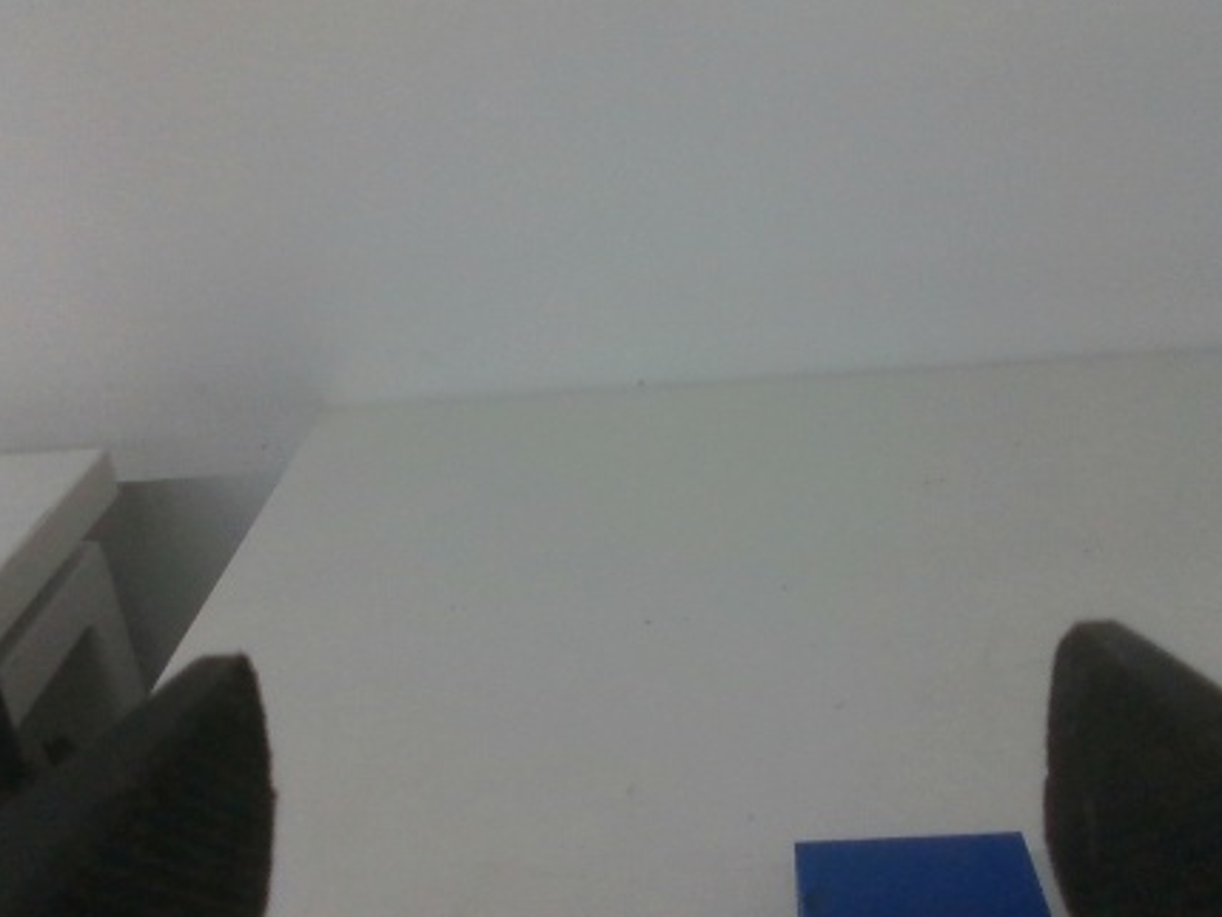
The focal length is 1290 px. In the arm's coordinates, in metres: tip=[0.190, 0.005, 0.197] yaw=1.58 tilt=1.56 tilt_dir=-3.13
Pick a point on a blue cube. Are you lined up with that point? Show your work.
Blue cube: at (927, 872)
Where the gripper would land, going straight down: below the image
Gap right in the image ≈ 0.047 m
Gap up in the image ≈ 0.115 m
Image right, in the arm's axes = (cos(yaw), sin(yaw)) = (cos(1.58), sin(1.58)) = (-0.009, 1.000)
Image up, in the arm's axes = (-sin(yaw), cos(yaw)) = (-1.000, -0.009)
Move = gap right × image right + gap up × image up = 0.047 × (-0.009, 1.000) + 0.115 × (-1.000, -0.009) = (-0.115, 0.046) m
Goal = tip + move = (0.190, 0.005) + (-0.115, 0.046) = (0.075, 0.051) m
Distance to move = √((-0.115)² + 0.046²) = 0.124 m
Lined up (within 0.02 m)? 0.124 ≥ 0.02, so no
